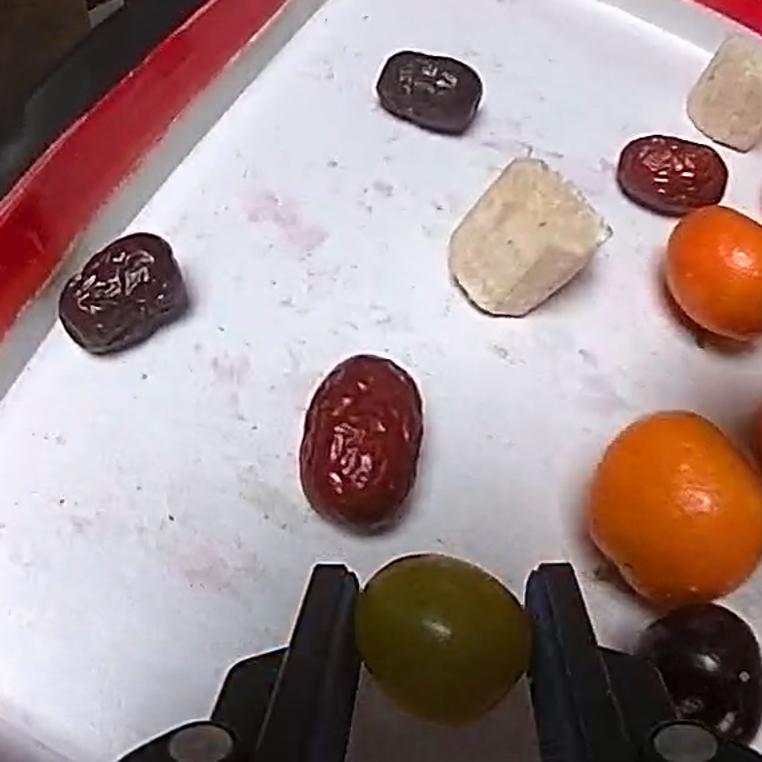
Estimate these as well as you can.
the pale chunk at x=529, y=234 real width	3 centimetres
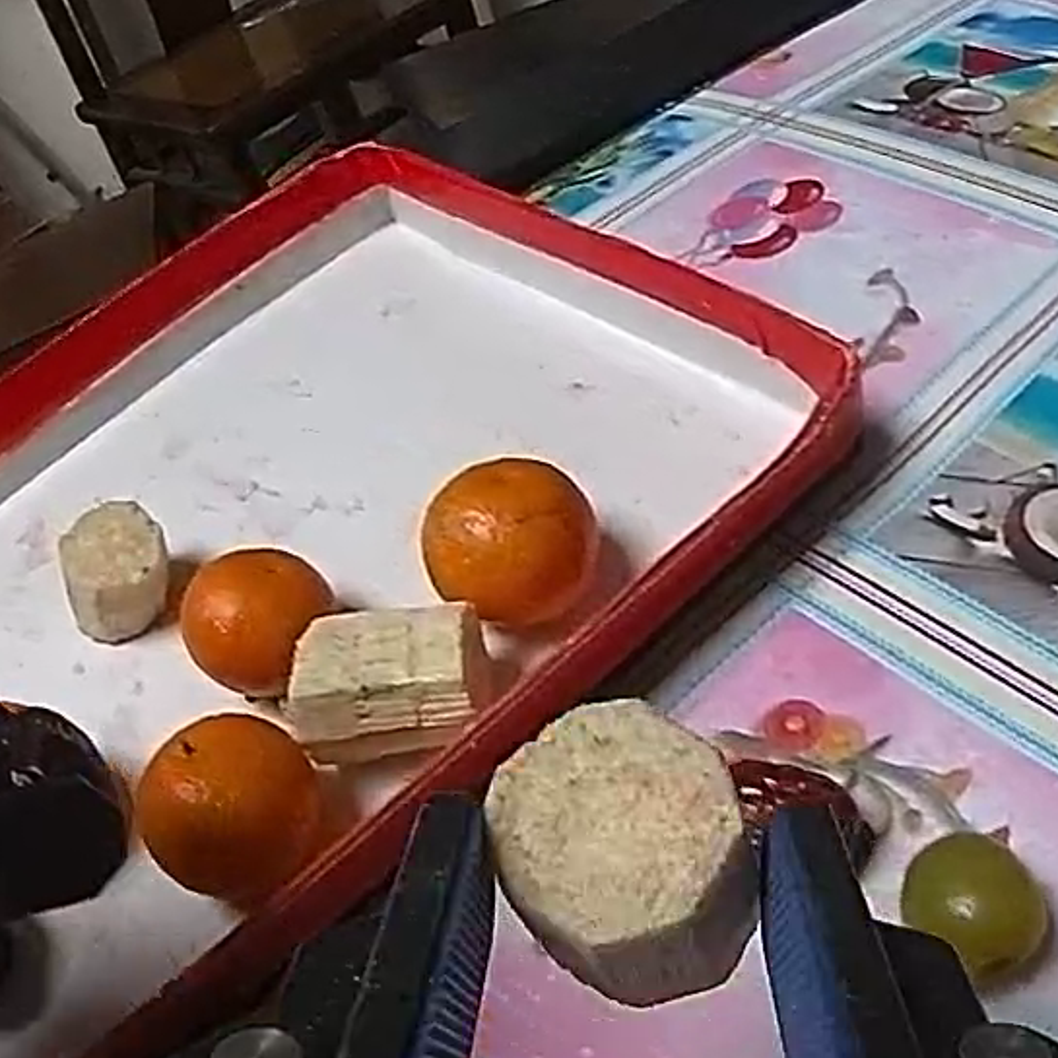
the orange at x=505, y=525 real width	4 centimetres
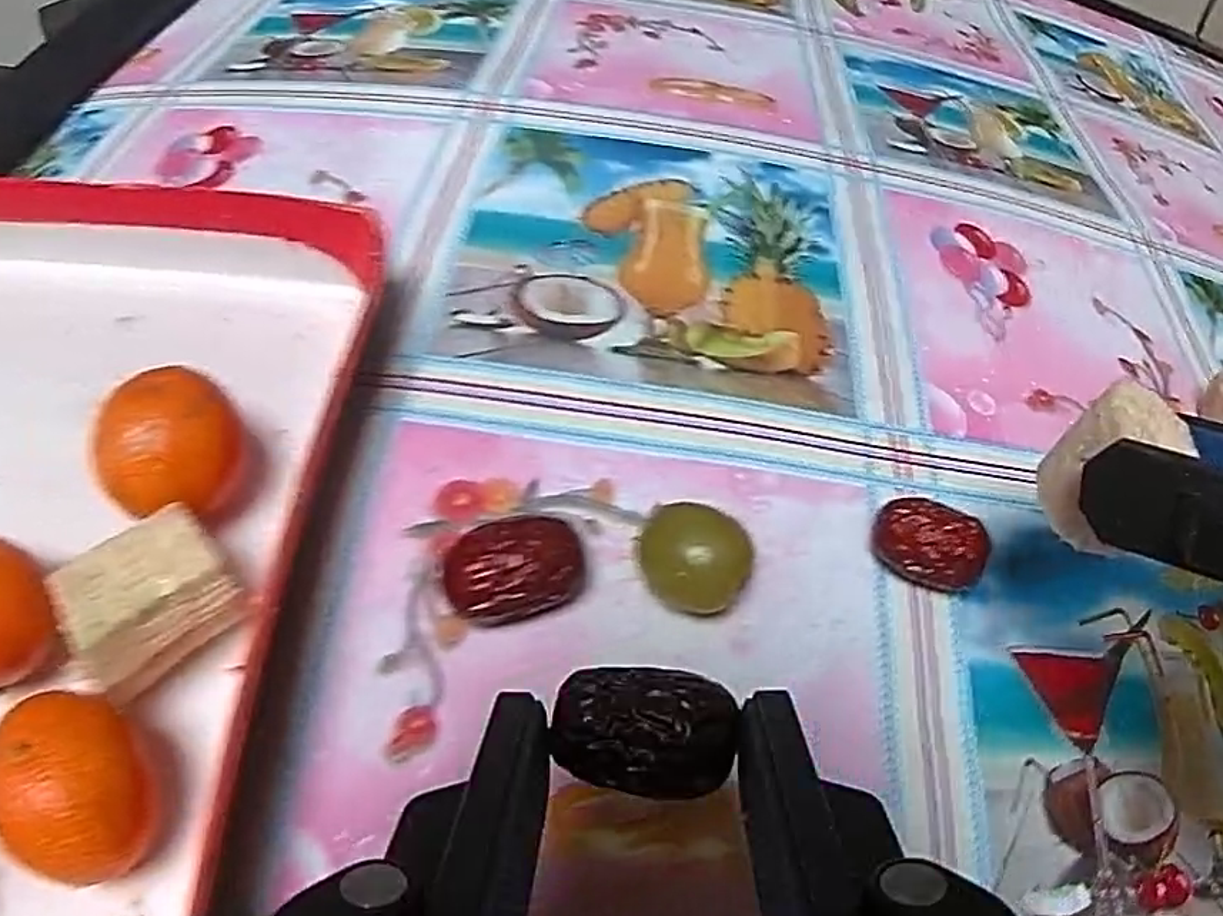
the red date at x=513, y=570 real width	2 centimetres
